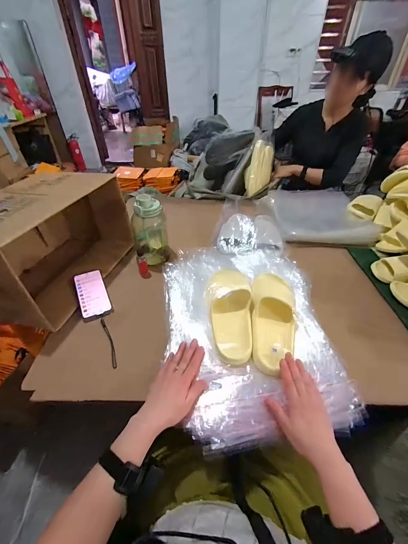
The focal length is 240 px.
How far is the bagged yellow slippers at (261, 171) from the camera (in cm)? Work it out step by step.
Edges: (264, 139), (250, 197)
Real size across the view ≈ 30.9 cm
Size in the image = sqrt((264 - 250)^2 + (197 - 139)^2) = 60 px
Depth = focal length * real size / size in the image = 240 * 30.9 / 60 = 123.6 cm
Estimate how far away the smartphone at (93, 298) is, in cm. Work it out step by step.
Edges: (86, 272), (100, 317)
Real size across the view ≈ 13.2 cm
Size in the image = sqrt((100 - 86)^2 + (317 - 272)^2) = 47 px
Depth = focal length * real size / size in the image = 240 * 13.2 / 47 = 67.4 cm
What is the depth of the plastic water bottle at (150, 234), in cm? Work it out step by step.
Edges: (145, 193), (153, 266)
Real size across the view ≈ 22.8 cm
Size in the image = sqrt((153 - 145)^2 + (266 - 193)^2) = 73 px
Depth = focal length * real size / size in the image = 240 * 22.8 / 73 = 75.0 cm
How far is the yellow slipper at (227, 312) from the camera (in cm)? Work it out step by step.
Edges: (229, 269), (231, 365)
Real size across the view ≈ 22.7 cm
Size in the image = sqrt((231 - 229)^2 + (365 - 269)^2) = 96 px
Depth = focal length * real size / size in the image = 240 * 22.7 / 96 = 56.8 cm
